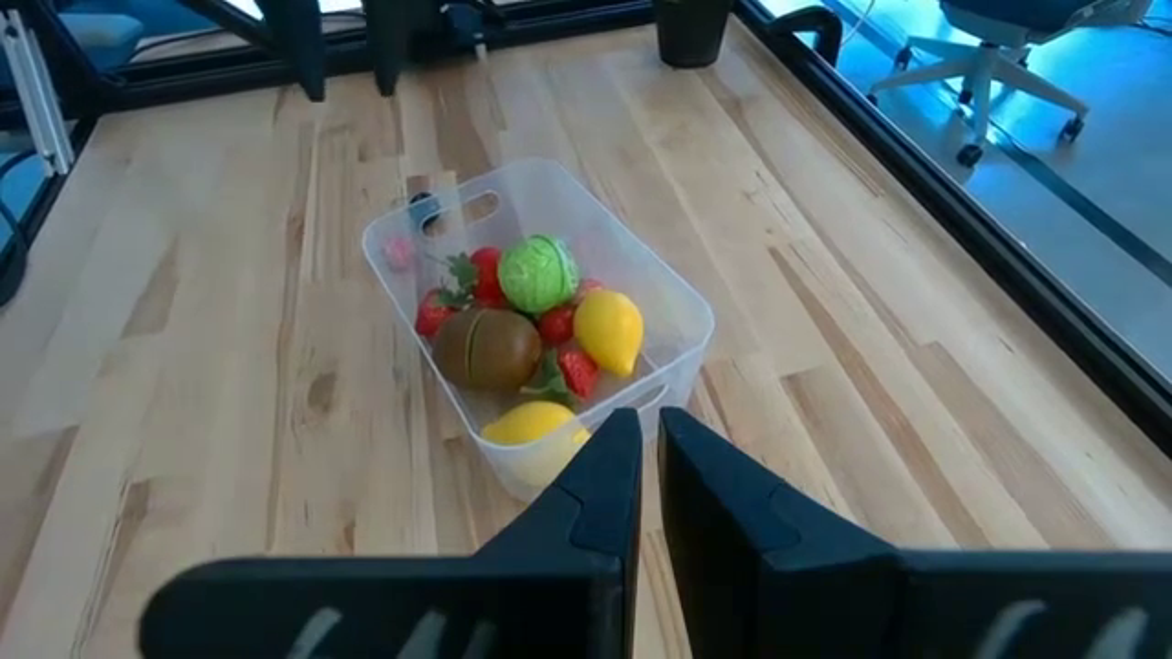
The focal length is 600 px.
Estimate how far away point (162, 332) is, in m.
0.432
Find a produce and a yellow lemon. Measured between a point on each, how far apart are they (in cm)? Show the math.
Produce: pixel (486, 350), depth ≈ 35.1 cm
Yellow lemon: pixel (608, 319), depth ≈ 32.9 cm
Gap across the image ≈ 7.4 cm
Depth gap = 35.1 - 32.9 = 2.2 cm
Total distance = √(gap across the image² + depth gap²) = √(7.4² + 2.2²) = 7.7 cm
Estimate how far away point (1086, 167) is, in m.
1.839
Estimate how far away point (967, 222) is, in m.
0.449
